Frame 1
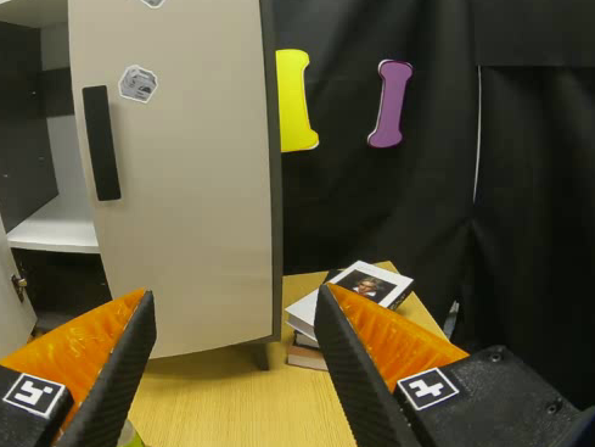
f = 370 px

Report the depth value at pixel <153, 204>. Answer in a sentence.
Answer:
The distance from the camera to pixel <153, 204> is 44.6cm.
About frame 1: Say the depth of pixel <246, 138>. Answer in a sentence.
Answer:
Pixel <246, 138> sits 43.9cm from the camera.
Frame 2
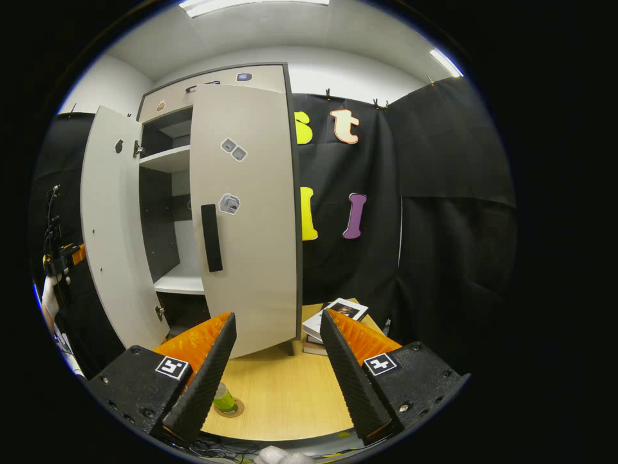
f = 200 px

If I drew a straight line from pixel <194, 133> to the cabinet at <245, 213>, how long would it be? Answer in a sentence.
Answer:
Pixel <194, 133> and the cabinet at <245, 213> are 25.2cm apart.
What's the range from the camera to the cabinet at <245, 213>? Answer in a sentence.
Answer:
The z-distance from the camera to the cabinet at <245, 213> is 41.5cm.
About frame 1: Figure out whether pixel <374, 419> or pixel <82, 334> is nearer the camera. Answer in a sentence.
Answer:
Checking pixel <82, 334> against pixel <374, 419>, the one with less depth is pixel <374, 419>.
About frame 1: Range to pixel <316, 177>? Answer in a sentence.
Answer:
Along the camera's viewing axis, pixel <316, 177> is 106.7cm out.
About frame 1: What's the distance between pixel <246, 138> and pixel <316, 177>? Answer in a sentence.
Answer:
The distance of pixel <246, 138> from pixel <316, 177> is about 64.0cm.
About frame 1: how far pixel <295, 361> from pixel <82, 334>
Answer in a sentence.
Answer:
The actual distance between pixel <295, 361> and pixel <82, 334> is close to 63.5cm.
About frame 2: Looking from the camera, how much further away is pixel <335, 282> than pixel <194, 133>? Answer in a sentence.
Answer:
Along the optical axis, pixel <335, 282> is offset behind pixel <194, 133> by 81.9cm.
